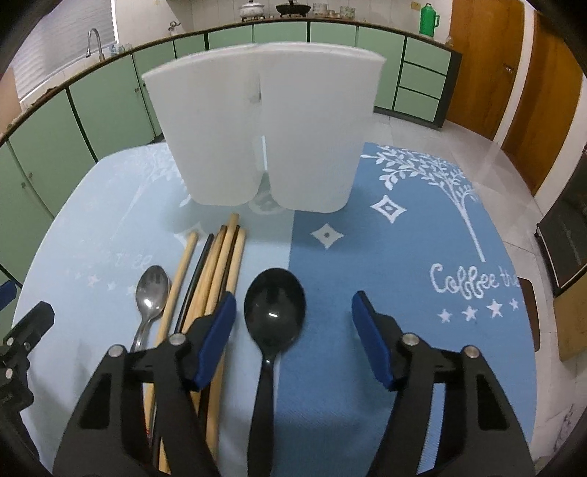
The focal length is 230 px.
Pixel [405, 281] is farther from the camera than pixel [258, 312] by 2.9 cm.
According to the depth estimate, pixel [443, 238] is 16.4 cm from the camera.
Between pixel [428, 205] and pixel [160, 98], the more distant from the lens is pixel [428, 205].
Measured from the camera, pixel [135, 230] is 17.0 cm away.
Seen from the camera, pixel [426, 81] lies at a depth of 118.4 cm.
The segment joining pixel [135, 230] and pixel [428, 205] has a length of 27.7 cm.
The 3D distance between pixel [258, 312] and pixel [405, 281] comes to 10.1 cm.
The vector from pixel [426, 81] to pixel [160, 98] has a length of 191.8 cm.
